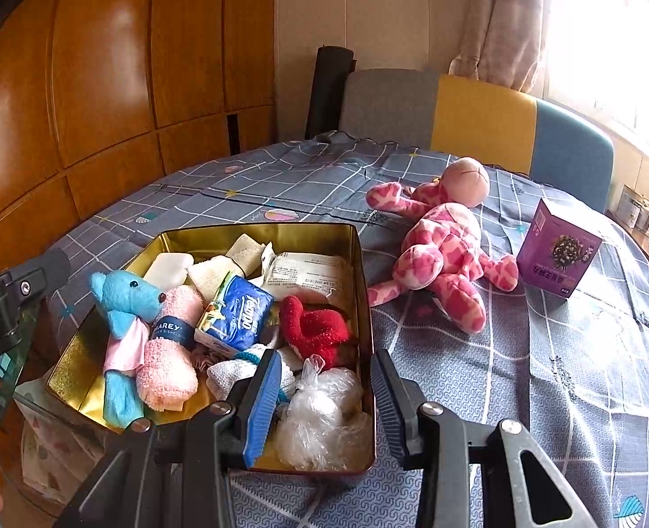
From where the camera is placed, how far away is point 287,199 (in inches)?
20.92

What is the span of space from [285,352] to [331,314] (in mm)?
48

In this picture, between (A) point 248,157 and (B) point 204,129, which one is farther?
(B) point 204,129

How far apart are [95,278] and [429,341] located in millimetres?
321

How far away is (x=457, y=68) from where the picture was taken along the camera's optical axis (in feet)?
2.692

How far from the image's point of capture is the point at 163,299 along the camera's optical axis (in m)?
0.223

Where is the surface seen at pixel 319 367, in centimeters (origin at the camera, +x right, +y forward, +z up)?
(-0.3, 18.0, -7.1)

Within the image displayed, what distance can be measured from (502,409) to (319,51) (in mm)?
1382

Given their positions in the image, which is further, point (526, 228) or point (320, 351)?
point (526, 228)

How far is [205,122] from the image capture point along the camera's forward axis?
97.3 centimetres

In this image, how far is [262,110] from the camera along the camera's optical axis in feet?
4.081

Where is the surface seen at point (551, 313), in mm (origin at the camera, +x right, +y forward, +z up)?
(312, 277, -61)

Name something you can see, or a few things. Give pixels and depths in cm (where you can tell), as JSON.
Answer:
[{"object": "pink spotted plush", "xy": [443, 242]}, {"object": "clear plastic bag", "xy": [327, 413]}, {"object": "gold tin box", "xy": [359, 283]}, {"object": "Tempo tissue pack", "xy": [238, 312], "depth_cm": 22.9}, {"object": "purple carton", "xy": [557, 249], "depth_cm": 27.4}, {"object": "blue teddy", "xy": [124, 301], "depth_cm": 19.5}]

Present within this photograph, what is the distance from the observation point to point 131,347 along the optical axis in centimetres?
18.0

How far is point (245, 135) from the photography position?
1.198m

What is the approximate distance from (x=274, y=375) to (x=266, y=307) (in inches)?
5.94

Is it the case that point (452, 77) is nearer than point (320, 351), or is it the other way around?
point (320, 351)

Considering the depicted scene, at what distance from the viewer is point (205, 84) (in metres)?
0.887
